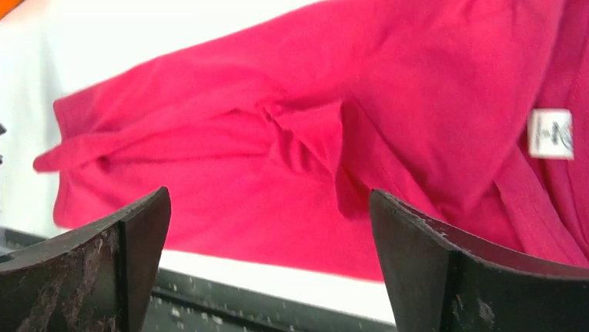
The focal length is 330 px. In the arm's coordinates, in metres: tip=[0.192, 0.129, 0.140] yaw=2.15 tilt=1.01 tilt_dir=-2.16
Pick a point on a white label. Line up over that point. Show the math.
White label: pixel (551, 134)
Going straight down, the gripper lands at: (356, 180)
Offset right in the image ≈ 0.117 m
Offset up in the image ≈ 0.031 m
Image right, in the arm's axes = (cos(yaw), sin(yaw)) = (cos(2.15), sin(2.15)) = (-0.547, 0.837)
Image up, in the arm's axes = (-sin(yaw), cos(yaw)) = (-0.837, -0.547)
Move = offset right × image right + offset up × image up = 0.117 × (-0.547, 0.837) + 0.031 × (-0.837, -0.547) = (-0.090, 0.081) m
Goal = tip + move = (0.192, 0.129) + (-0.090, 0.081) = (0.102, 0.210) m
Length of the move = √((-0.090)² + 0.081²) = 0.121 m
Lined up already (within 0.02 m)? 0.121 ≥ 0.02, so no
